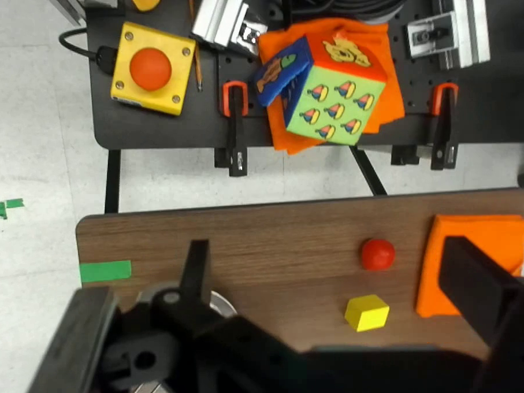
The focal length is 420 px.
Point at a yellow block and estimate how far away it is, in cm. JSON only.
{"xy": [368, 311], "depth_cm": 56.9}
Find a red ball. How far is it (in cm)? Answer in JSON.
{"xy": [378, 250], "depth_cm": 56.6}
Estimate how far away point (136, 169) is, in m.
1.21
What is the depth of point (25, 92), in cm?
111.7
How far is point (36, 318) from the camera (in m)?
1.26
